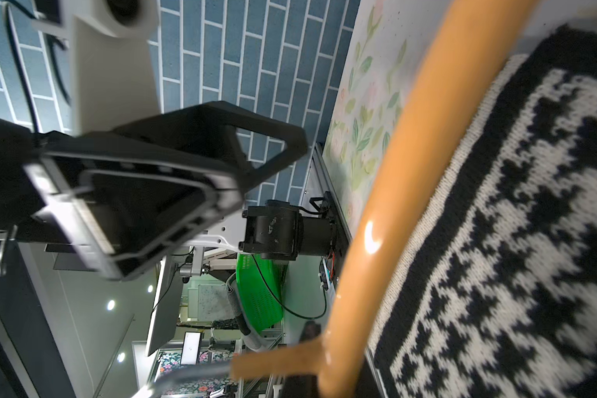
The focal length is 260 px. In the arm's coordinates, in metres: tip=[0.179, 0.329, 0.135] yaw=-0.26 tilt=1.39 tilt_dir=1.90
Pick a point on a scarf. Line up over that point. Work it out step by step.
Scarf: pixel (550, 221)
Spot straight below the gripper: (537, 333)
Gap right in the picture ≈ 0.024 m
Gap up in the picture ≈ 0.043 m
Picture right, in the arm's axes = (cos(yaw), sin(yaw)) = (cos(-0.26), sin(-0.26)) = (0.966, -0.257)
Picture up, in the arm's axes = (-sin(yaw), cos(yaw)) = (0.257, 0.966)
Move = gap right * picture right + gap up * picture up = 0.024 * (0.966, -0.257) + 0.043 * (0.257, 0.966) = (0.034, 0.035) m
New position = tip + move = (0.179, 0.329) + (0.034, 0.035) = (0.213, 0.364) m
Distance to move = sqrt(0.034^2 + 0.035^2) = 0.049 m
Lined up to begin with (within 0.02 m)? 0.049 >= 0.02, so no
